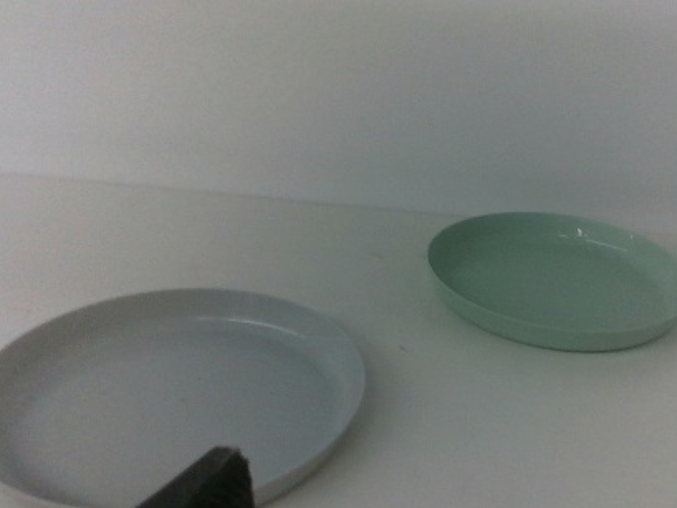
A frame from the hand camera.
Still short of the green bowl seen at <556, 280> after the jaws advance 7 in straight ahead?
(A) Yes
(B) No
(A) Yes
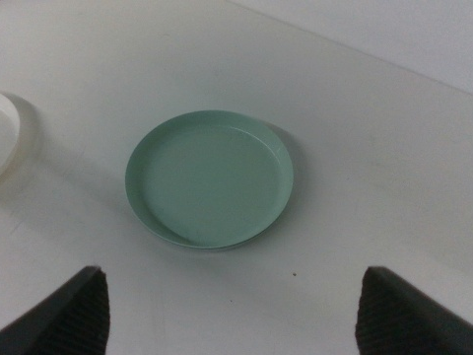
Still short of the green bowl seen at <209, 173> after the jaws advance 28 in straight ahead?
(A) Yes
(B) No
(B) No
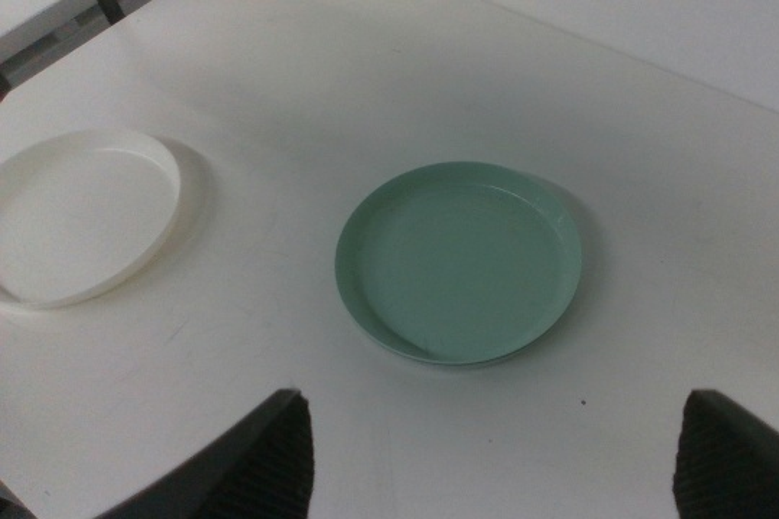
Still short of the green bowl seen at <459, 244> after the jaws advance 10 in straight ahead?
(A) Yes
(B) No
(A) Yes
